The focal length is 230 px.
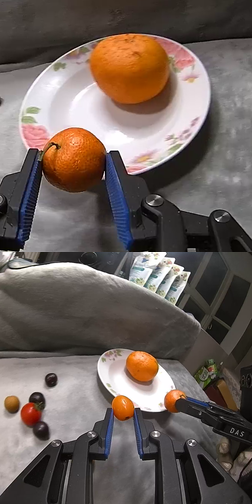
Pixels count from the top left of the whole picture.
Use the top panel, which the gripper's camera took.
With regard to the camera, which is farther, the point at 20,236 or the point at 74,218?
the point at 74,218

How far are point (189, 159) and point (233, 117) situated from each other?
5.9 cm

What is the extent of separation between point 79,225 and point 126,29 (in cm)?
22.4

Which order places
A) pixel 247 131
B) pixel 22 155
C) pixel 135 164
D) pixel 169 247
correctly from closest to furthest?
pixel 169 247, pixel 135 164, pixel 247 131, pixel 22 155

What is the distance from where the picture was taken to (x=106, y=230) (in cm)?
15.9

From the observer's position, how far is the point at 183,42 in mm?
276

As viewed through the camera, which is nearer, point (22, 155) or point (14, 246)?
point (14, 246)

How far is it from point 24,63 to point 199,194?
0.309 meters

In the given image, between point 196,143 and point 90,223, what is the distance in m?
0.105

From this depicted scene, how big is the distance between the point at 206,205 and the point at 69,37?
24.8 centimetres

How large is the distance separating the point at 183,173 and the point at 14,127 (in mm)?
190

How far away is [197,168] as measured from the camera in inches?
6.96

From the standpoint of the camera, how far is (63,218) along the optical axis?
170mm

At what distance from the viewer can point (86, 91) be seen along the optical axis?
9.86 inches

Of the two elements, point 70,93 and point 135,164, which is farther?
point 70,93

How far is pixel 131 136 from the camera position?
205 mm

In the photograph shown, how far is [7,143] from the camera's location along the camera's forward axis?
23.2cm

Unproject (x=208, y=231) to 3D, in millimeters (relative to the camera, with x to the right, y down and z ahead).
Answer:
(33, 39, 77)

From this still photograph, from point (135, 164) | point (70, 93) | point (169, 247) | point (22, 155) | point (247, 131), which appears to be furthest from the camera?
point (70, 93)

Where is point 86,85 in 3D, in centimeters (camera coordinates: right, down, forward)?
(-4.5, -4.5, 25.4)

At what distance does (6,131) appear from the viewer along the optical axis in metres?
0.244

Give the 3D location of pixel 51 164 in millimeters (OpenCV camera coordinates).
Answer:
(-38, 21, 117)

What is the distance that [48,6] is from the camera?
238 millimetres
